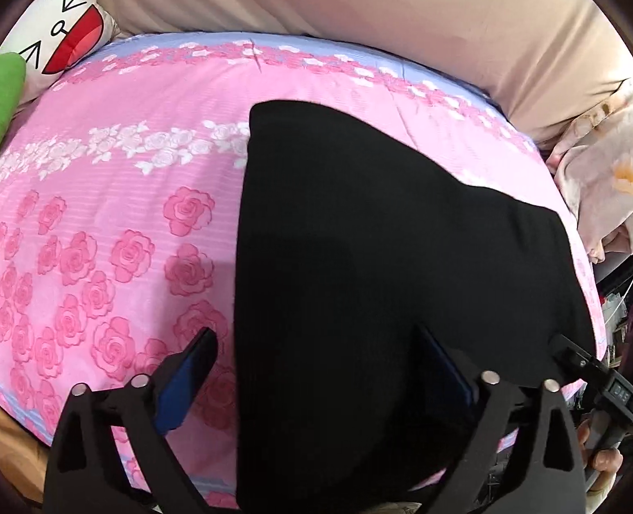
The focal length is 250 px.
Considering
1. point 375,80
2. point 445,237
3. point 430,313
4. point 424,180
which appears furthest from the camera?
point 375,80

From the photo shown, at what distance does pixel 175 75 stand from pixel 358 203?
12.59 inches

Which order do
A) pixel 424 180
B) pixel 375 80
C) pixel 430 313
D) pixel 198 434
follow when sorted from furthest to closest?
1. pixel 375 80
2. pixel 424 180
3. pixel 430 313
4. pixel 198 434

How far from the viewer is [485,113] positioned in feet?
1.421

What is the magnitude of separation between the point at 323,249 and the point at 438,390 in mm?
94

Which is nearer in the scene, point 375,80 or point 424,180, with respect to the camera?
point 424,180

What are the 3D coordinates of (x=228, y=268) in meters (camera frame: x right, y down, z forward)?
(-0.053, 0.007, 0.145)

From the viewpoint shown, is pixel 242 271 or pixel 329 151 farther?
pixel 329 151

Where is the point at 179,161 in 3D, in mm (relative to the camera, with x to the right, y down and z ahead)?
(-110, -77, 172)

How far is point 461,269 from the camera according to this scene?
15.9cm

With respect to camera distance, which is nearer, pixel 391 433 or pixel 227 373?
pixel 391 433

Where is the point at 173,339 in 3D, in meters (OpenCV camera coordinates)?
(-0.079, 0.045, 0.118)

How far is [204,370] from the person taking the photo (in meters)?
0.099

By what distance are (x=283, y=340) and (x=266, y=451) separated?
56 mm

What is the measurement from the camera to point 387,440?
95 millimetres

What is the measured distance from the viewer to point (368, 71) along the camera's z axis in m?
0.359

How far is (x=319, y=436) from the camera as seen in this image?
0.093 meters

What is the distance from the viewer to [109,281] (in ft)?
0.389

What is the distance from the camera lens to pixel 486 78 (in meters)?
0.391

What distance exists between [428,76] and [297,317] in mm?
602

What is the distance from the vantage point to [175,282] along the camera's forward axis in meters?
0.132

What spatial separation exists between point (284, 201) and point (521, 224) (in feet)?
0.765

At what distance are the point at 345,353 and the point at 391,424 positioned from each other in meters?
0.045
